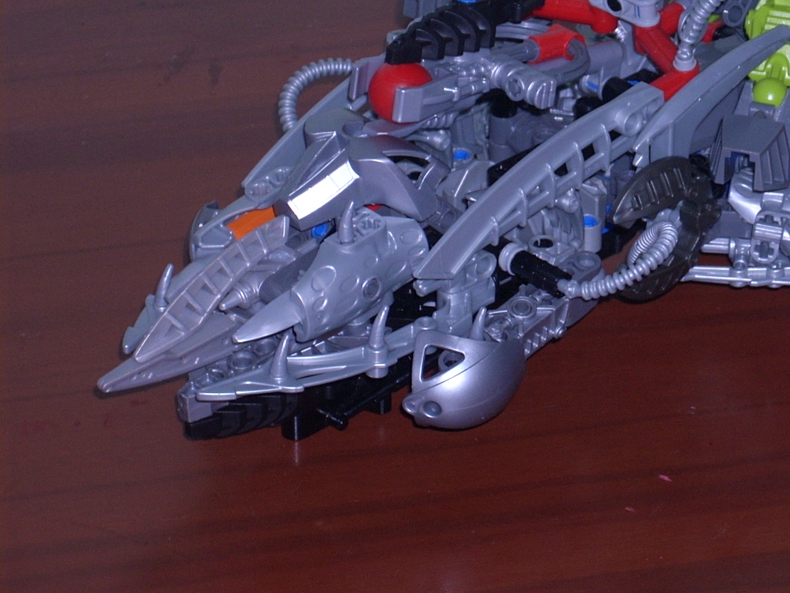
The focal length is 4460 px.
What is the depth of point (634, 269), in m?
1.182
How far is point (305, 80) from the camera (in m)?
1.232
